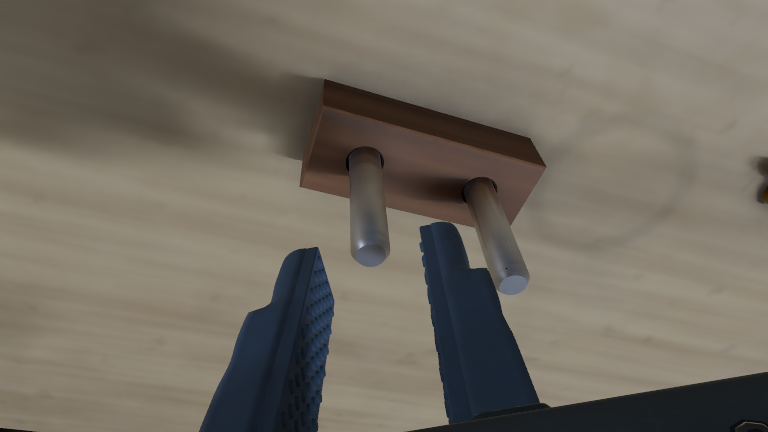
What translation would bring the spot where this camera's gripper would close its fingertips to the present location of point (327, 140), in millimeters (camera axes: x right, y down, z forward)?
(-18, -42, 35)

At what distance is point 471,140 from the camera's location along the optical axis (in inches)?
7.78

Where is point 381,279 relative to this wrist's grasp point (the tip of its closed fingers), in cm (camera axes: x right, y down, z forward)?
(0.1, 1.8, 11.5)

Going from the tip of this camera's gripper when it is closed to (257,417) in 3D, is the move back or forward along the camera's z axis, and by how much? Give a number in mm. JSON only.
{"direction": "back", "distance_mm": 63}

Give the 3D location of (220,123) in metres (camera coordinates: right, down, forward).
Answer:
(-0.066, -0.037, 0.207)

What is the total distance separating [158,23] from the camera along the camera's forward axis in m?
0.18

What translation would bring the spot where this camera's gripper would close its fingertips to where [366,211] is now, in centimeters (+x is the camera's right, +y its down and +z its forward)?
(-0.3, -1.6, 0.9)

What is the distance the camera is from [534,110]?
0.21 m

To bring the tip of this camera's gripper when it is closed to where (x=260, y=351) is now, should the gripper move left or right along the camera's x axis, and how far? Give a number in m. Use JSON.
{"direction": "left", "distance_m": 0.023}

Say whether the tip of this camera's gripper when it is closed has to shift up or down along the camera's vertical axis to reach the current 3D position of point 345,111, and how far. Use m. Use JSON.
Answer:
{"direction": "up", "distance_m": 0.051}

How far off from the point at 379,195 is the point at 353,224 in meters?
0.02

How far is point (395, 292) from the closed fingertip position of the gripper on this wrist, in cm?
12.4

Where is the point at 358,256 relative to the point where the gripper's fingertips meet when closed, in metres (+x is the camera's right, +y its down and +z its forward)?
(-0.005, -0.002, 0.001)

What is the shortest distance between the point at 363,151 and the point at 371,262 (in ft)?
0.17

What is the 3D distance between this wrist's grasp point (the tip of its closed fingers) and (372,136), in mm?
56

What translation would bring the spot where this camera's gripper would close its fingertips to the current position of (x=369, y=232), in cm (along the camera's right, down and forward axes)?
(-0.2, -1.0, 0.1)

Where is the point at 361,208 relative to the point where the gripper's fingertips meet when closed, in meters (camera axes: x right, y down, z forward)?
(-0.005, -0.017, 0.011)

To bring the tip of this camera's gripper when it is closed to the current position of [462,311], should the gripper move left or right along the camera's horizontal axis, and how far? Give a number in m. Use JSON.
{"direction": "right", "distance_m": 0.018}

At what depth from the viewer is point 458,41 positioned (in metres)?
0.19
